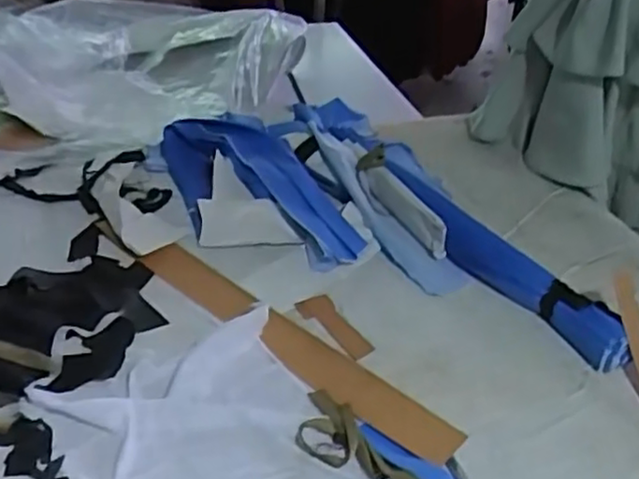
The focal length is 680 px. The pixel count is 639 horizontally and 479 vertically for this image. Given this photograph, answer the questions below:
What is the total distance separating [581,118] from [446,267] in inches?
13.36

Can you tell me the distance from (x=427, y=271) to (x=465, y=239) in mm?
66

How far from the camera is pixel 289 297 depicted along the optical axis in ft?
2.599

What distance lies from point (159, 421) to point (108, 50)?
81.9 cm

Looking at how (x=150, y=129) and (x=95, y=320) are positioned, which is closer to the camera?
(x=95, y=320)

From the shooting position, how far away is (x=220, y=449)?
1.909 feet

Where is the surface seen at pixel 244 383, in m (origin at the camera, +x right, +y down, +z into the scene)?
(-0.071, 0.135, 0.637)

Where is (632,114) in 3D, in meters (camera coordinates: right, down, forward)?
(0.442, -0.176, 0.954)

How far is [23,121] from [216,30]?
17.92 inches

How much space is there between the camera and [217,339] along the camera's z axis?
674mm

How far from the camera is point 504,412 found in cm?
65.3

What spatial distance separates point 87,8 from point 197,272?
35.30 inches

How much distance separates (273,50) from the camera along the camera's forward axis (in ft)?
4.136

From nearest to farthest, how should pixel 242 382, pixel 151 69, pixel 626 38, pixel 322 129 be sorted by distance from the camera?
1. pixel 242 382
2. pixel 626 38
3. pixel 322 129
4. pixel 151 69

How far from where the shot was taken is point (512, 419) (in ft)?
2.119

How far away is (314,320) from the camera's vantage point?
28.08 inches

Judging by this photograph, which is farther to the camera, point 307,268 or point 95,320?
point 307,268

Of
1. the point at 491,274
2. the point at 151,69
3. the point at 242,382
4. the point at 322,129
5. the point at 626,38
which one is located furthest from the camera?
the point at 151,69

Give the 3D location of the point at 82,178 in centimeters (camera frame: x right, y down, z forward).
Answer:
(-31.2, -8.1, 89.2)

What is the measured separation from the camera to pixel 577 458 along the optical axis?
0.612 meters

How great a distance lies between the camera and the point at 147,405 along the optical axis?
0.608 metres

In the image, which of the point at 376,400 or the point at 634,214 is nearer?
the point at 376,400

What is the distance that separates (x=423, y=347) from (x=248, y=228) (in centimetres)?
25.8
